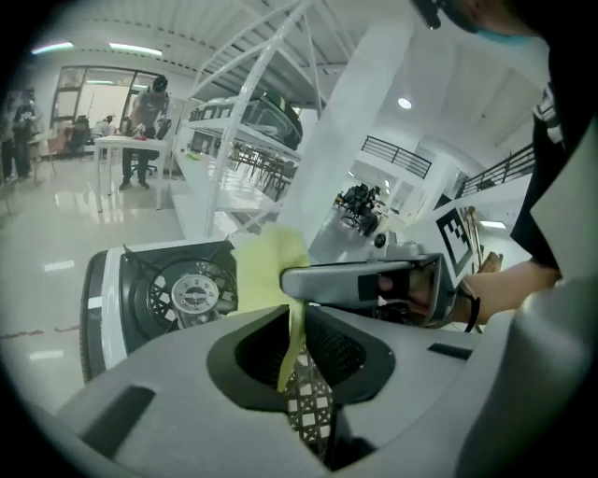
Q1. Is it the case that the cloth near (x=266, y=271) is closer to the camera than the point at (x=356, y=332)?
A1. No.

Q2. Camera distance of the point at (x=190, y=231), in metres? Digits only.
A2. 1.070

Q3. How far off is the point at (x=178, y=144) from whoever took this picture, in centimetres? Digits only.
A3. 144.1

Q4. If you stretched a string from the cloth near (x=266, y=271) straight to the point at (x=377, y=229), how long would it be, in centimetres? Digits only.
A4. 358.3

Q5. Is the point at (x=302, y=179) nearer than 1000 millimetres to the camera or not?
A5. Yes.

